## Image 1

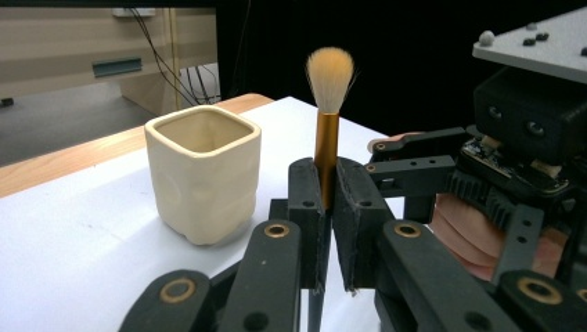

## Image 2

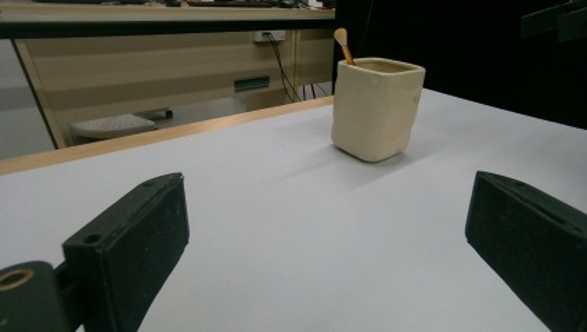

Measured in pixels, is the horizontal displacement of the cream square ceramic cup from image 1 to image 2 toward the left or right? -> Right.
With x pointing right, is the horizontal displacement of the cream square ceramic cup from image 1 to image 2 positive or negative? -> Positive.
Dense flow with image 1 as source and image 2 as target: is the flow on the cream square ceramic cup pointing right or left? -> Right.
